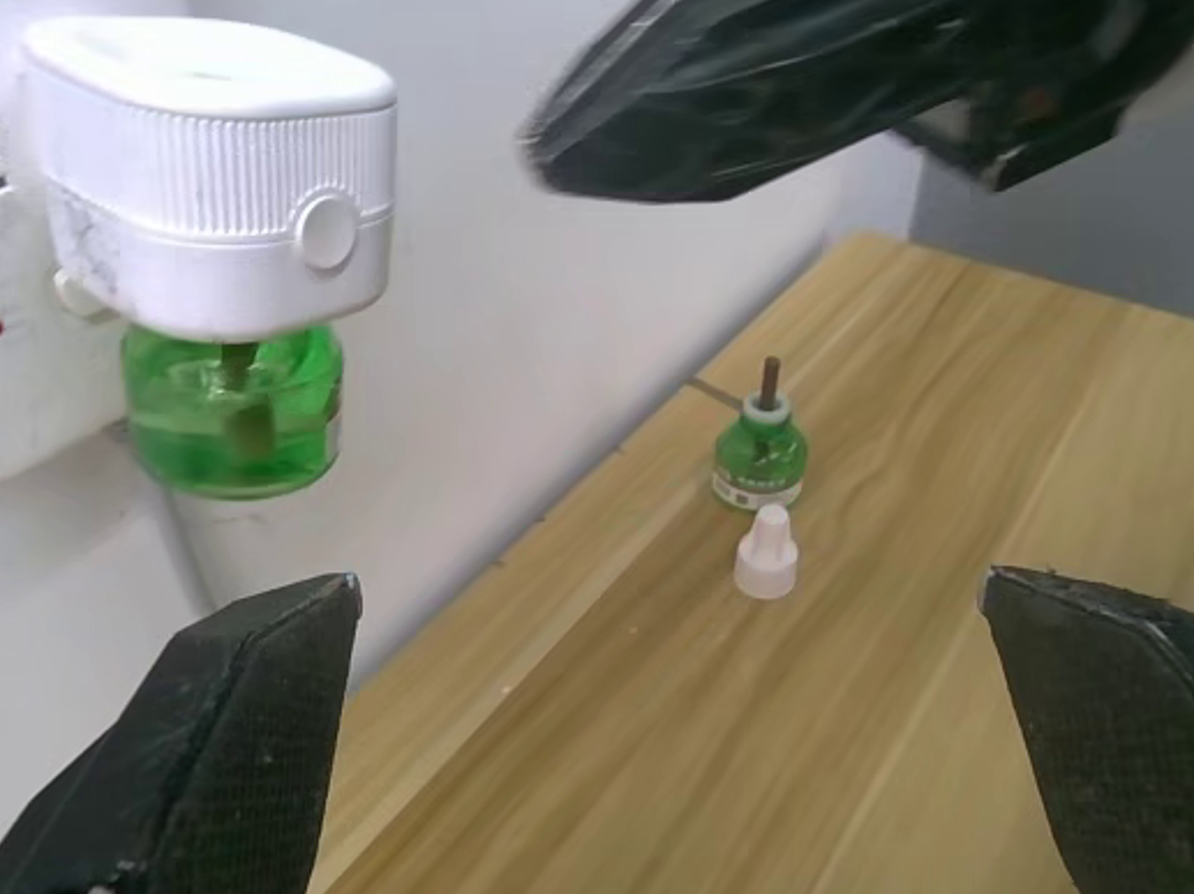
How wide is the small white cap from the gripper's point of view?
1. 26 mm 2. 51 mm
1.
Which of the small white cap or the green liquid bottle is the shorter distance from the camera?
1. the small white cap 2. the green liquid bottle
2.
What would the small white cap measure tip to tip?
1. 62 mm 2. 39 mm 3. 24 mm
2.
